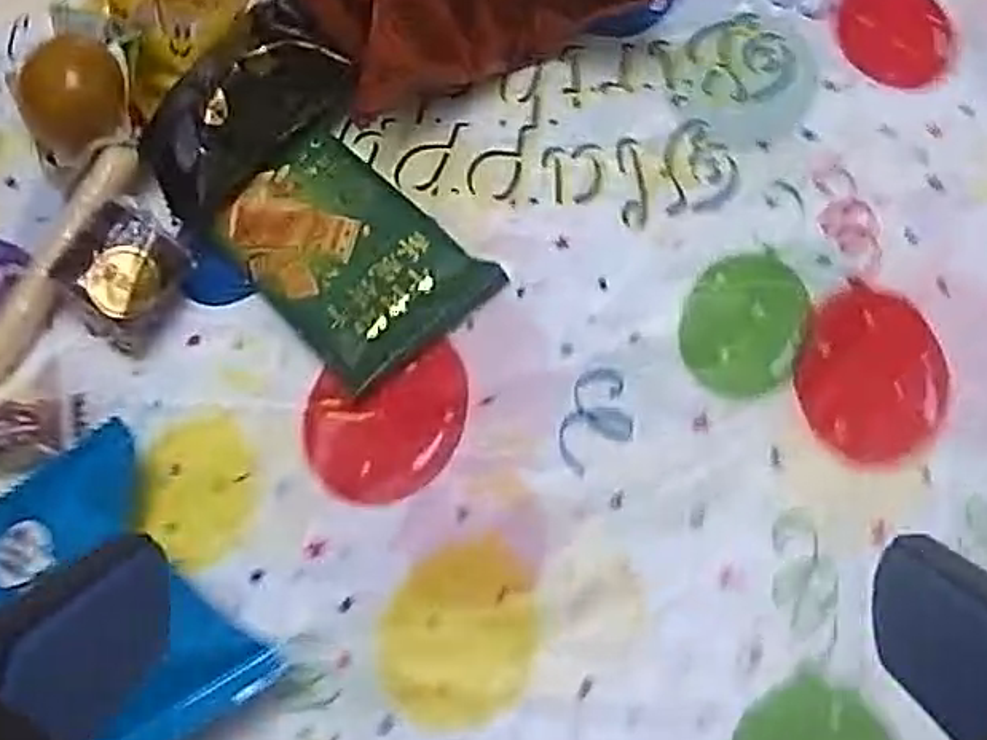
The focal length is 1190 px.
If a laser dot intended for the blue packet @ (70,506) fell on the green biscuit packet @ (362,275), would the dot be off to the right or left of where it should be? Right
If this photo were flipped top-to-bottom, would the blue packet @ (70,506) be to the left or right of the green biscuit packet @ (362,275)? Left
